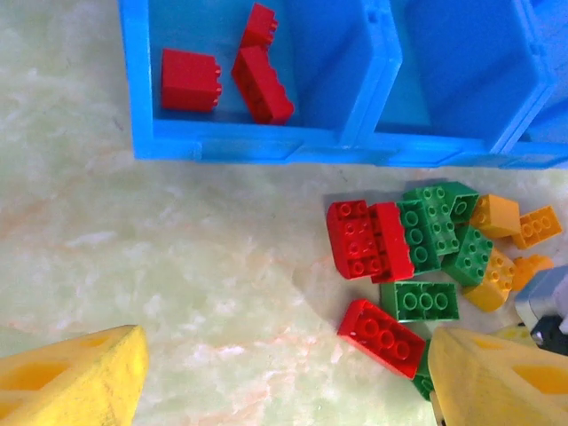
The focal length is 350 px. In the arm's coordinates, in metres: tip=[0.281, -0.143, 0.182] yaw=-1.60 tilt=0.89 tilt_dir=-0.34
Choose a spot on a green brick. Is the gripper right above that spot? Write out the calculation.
Green brick: pixel (411, 301)
Where the gripper would land: (204, 325)
Offset right in the picture ≈ 0.164 m
Offset up in the picture ≈ 0.023 m
Picture right, in the arm's axes = (cos(yaw), sin(yaw)) = (cos(-1.60), sin(-1.60)) = (-0.029, -1.000)
Picture up, in the arm's axes = (-sin(yaw), cos(yaw)) = (1.000, -0.029)
Move = offset right · picture right + offset up · picture up = 0.164 · (-0.029, -1.000) + 0.023 · (1.000, -0.029) = (0.018, -0.165) m
Target = tip + move = (0.281, -0.143) + (0.018, -0.165) = (0.299, -0.308) m
Length of the move = √(0.018² + (-0.165)²) = 0.166 m
Lined up (within 0.02 m)? 0.166 ≥ 0.02, so no
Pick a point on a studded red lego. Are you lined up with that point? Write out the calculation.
Studded red lego: pixel (267, 101)
Where the gripper would land: (204, 325)
Offset right in the picture ≈ 0.028 m
Offset up in the picture ≈ 0.166 m
Picture right, in the arm's axes = (cos(yaw), sin(yaw)) = (cos(-1.60), sin(-1.60)) = (-0.029, -1.000)
Picture up, in the arm's axes = (-sin(yaw), cos(yaw)) = (1.000, -0.029)
Move = offset right · picture right + offset up · picture up = 0.028 · (-0.029, -1.000) + 0.166 · (1.000, -0.029) = (0.165, -0.033) m
Target = tip + move = (0.281, -0.143) + (0.165, -0.033) = (0.446, -0.176) m
Length of the move = √(0.165² + (-0.033)²) = 0.168 m
Lined up (within 0.02 m)? 0.168 ≥ 0.02, so no
